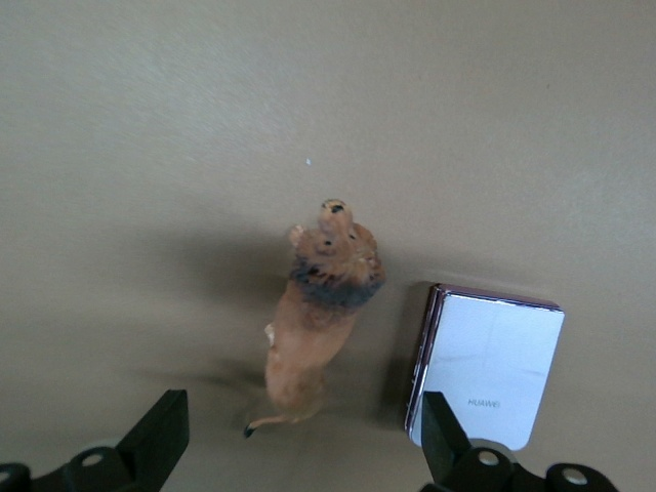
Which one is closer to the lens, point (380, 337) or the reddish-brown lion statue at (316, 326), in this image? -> The reddish-brown lion statue at (316, 326)
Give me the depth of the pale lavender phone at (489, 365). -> 20.9 cm
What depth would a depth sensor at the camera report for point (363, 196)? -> 20.0 cm
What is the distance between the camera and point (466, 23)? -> 19.2 cm
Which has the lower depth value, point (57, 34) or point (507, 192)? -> Point (57, 34)
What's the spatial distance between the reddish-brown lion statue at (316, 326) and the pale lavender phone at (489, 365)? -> 10.9 cm
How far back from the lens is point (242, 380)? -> 20.7 cm
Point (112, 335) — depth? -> 19.4 cm
